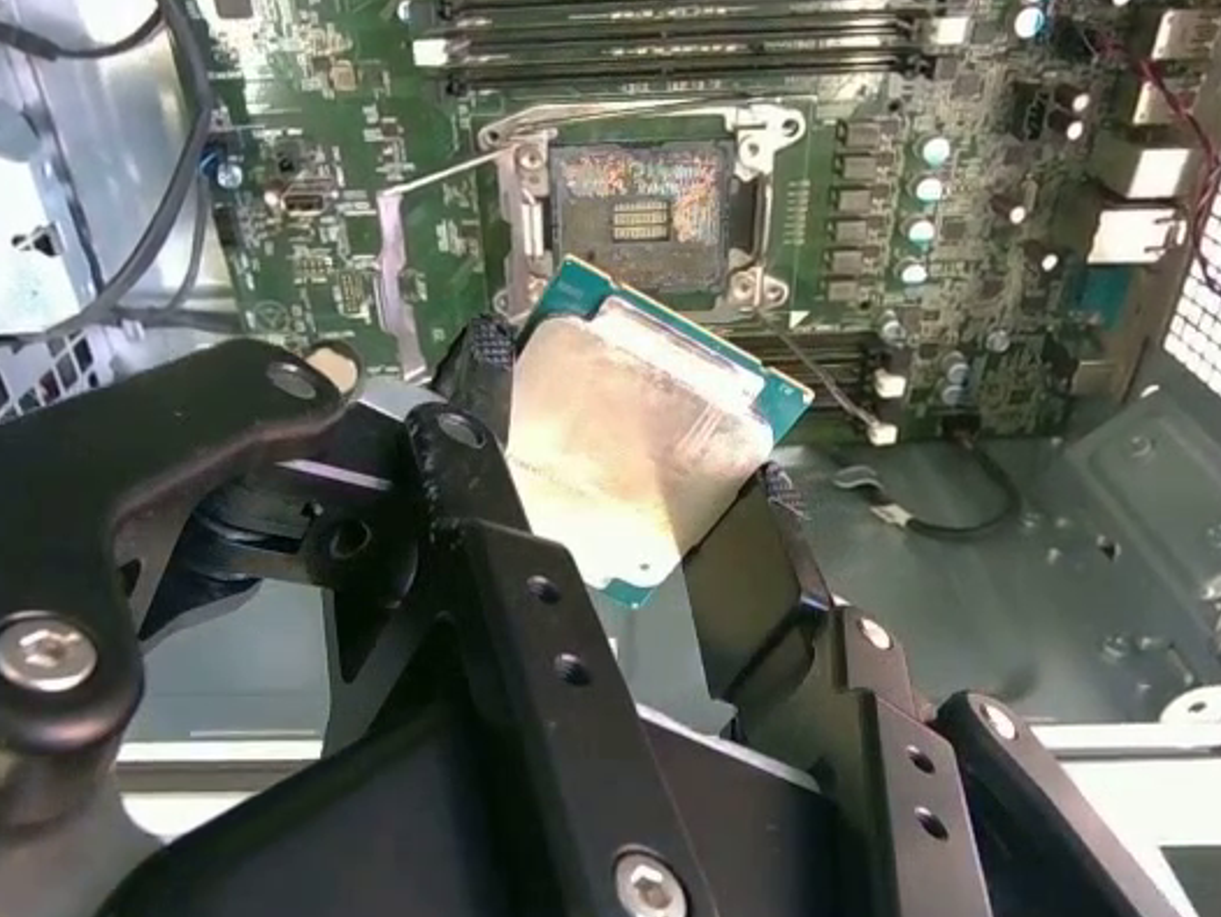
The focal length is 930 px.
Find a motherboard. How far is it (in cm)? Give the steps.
Position in the image: (890, 161)
Endpoints: (214, 192), (1180, 192)
Size in the image = 1180 − 214 = 966 px
Real size ≈ 30.1 cm
Depth = focal length × real size ÷ size in the image = 930 × 30.1 ÷ 966 = 29.0 cm
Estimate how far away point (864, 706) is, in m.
0.099
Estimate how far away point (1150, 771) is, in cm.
23.4
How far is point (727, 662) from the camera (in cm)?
13.2
